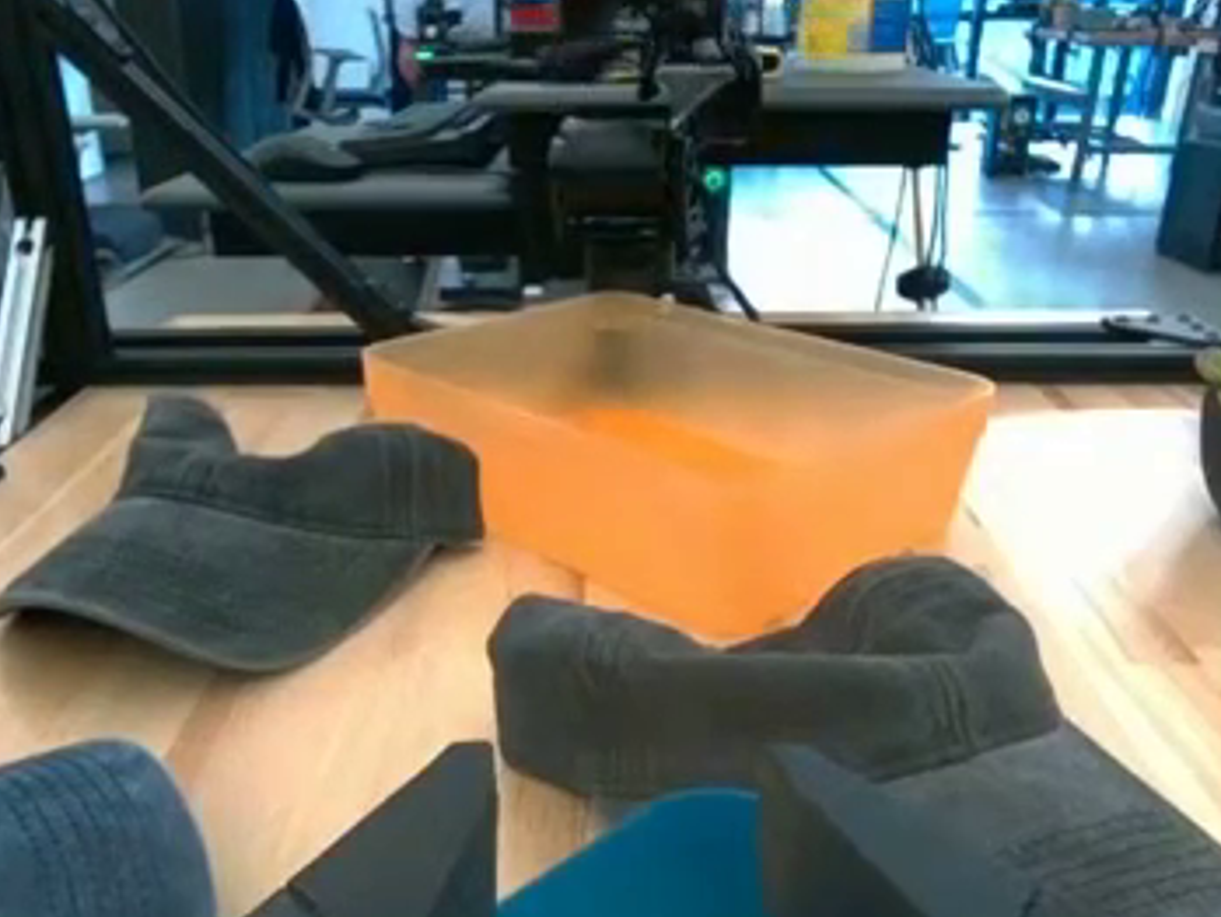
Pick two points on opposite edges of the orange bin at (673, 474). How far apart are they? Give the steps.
Physical span ≈ 28.3 cm
Opposite edges: (367, 392), (946, 529)
Apparent span = √((946 - 367)² + (529 - 392)²) = 595 px
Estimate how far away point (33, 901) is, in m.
0.288
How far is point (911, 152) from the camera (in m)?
1.004
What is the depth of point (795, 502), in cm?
43.2
